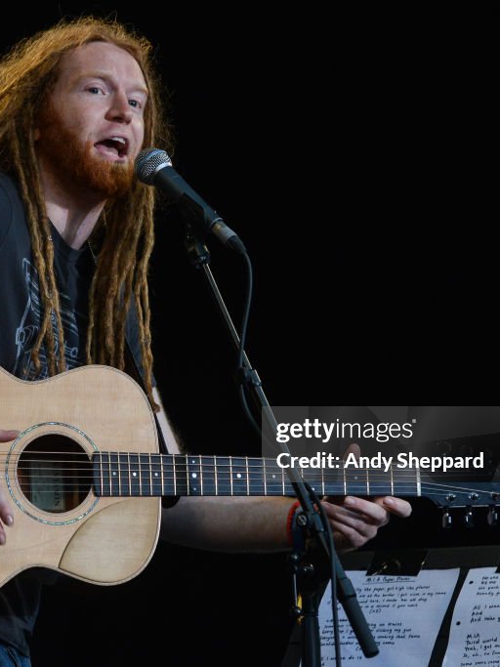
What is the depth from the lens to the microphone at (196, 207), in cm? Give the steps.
Opposite edges: (148, 149), (237, 252)
Real span across the line of sight ≈ 30.1 cm
Apparent span = √((237 - 148)² + (252 - 149)²) = 136 px
Focal length ≈ 1990 px
Distance = focal length × real span / apparent span = 1990 × 30.1 / 136 = 440.4 cm
